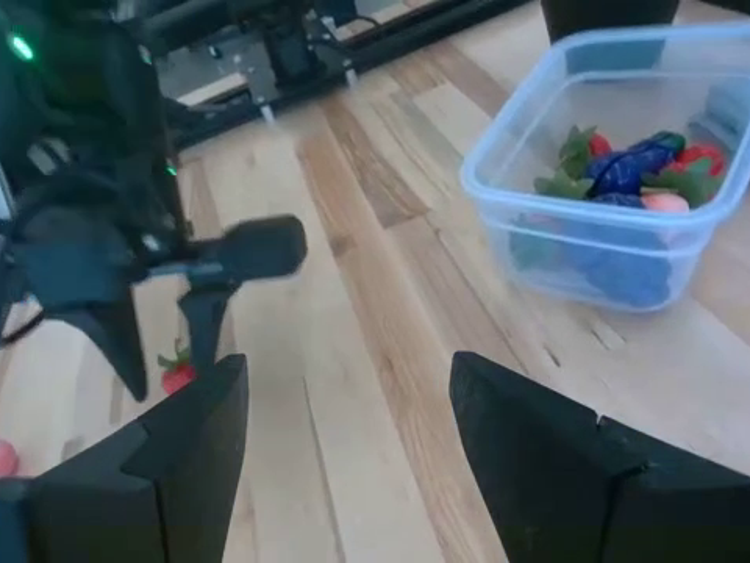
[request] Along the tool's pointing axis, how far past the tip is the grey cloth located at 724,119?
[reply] About 9.1 in
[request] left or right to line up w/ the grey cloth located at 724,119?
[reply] Right
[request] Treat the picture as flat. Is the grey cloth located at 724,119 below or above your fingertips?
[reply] Above
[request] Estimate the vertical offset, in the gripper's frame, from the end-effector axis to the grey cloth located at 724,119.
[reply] 1.6 in up
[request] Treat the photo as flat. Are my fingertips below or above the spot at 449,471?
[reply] Above
